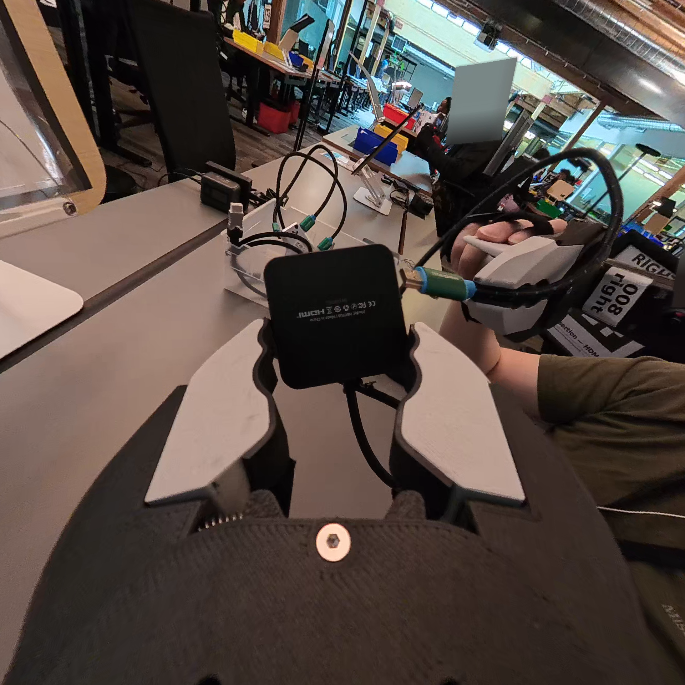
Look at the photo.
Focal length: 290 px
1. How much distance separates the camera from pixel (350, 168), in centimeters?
153 cm
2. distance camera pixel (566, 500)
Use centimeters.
6 cm
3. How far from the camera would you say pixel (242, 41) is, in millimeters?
3266 mm
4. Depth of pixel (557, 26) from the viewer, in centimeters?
417 cm
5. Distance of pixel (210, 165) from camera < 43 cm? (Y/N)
N
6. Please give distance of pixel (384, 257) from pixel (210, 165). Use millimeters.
704 mm
